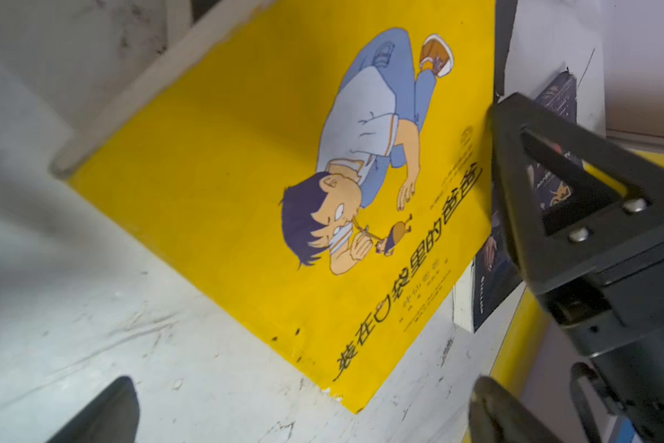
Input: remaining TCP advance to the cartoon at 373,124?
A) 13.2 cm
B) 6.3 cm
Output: B) 6.3 cm
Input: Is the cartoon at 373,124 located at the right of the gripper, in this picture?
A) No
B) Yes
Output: B) Yes
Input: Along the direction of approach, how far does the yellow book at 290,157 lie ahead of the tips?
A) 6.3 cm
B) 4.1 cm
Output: B) 4.1 cm
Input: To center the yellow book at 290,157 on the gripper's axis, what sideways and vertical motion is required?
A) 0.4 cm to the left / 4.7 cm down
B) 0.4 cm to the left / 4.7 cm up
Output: B) 0.4 cm to the left / 4.7 cm up
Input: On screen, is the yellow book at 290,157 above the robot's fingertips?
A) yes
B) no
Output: A) yes
